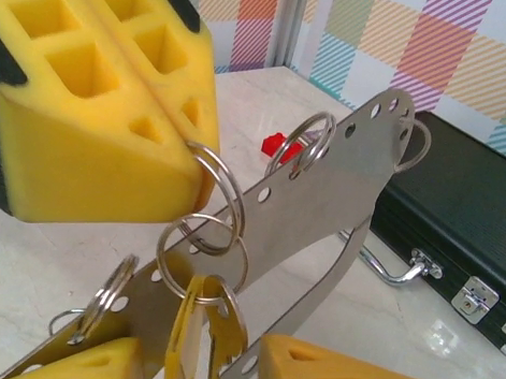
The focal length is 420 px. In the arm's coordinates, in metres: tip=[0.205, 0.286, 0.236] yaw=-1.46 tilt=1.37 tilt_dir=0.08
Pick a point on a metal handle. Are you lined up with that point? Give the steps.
Metal handle: pixel (424, 266)
Spot straight below the gripper: below the picture
Gap right in the picture: about 0.244 m
Gap up in the picture: about 0.226 m
Picture right, in the arm's axes = (cos(yaw), sin(yaw)) = (cos(-1.46), sin(-1.46)) = (0.111, -0.994)
Picture up, in the arm's axes = (-sin(yaw), cos(yaw)) = (0.994, 0.111)
Move = gap right * picture right + gap up * picture up = 0.244 * (0.111, -0.994) + 0.226 * (0.994, 0.111) = (0.252, -0.217) m
Target = tip + move = (0.205, 0.286) + (0.252, -0.217) = (0.457, 0.069) m
Distance to move = sqrt(0.252^2 + (-0.217)^2) = 0.333 m
Lined up (within 0.02 m)? 0.333 >= 0.02, so no
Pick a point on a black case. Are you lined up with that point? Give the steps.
Black case: pixel (464, 207)
Spot straight below the gripper: below the picture
Gap right in the picture: about 0.287 m
Gap up in the picture: about 0.274 m
Picture right, in the arm's axes = (cos(yaw), sin(yaw)) = (cos(-1.46), sin(-1.46)) = (0.111, -0.994)
Picture up, in the arm's axes = (-sin(yaw), cos(yaw)) = (0.994, 0.111)
Move = gap right * picture right + gap up * picture up = 0.287 * (0.111, -0.994) + 0.274 * (0.994, 0.111) = (0.304, -0.255) m
Target = tip + move = (0.205, 0.286) + (0.304, -0.255) = (0.509, 0.031) m
Distance to move = sqrt(0.304^2 + (-0.255)^2) = 0.397 m
Lined up (within 0.02 m)? 0.397 >= 0.02, so no
